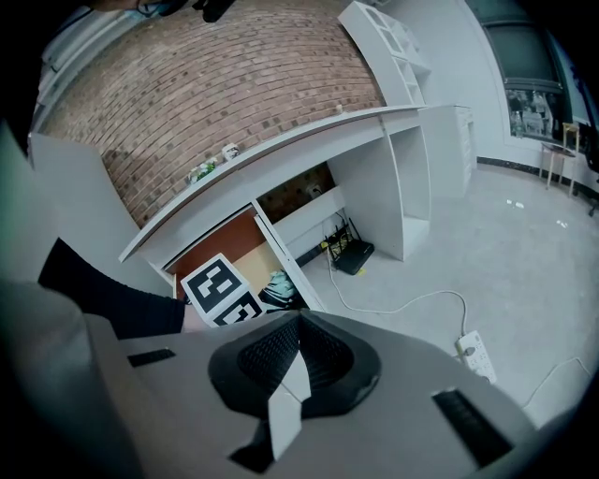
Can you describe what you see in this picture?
A fisheye view over a gripper shows a white desk with an open drawer against a brick wall, with a black-and-white patterned box by the drawer and a power strip on the pale floor.
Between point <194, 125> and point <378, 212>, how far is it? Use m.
They're about 1.088 metres apart.
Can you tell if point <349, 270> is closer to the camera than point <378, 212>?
no
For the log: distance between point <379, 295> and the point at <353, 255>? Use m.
Estimated: 0.276 metres.
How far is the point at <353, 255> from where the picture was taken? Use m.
Depth: 0.813 metres.
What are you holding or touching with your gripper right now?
Nothing that I can see.
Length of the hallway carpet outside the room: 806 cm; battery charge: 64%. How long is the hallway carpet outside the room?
The hallway carpet is 806 cm long.
